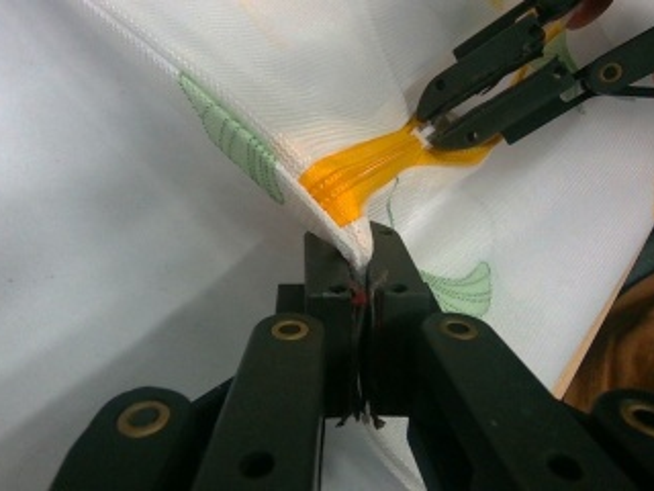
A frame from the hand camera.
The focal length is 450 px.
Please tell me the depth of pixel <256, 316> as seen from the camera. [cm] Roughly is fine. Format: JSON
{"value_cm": 12}
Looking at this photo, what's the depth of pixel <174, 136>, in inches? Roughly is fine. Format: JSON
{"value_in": 5}
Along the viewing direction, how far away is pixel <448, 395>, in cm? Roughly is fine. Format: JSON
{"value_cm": 6}
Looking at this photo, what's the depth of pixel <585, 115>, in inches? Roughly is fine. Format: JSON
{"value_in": 9}
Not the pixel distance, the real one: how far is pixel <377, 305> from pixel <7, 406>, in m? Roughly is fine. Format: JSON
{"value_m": 0.09}
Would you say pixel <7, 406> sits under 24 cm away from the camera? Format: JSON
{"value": true}
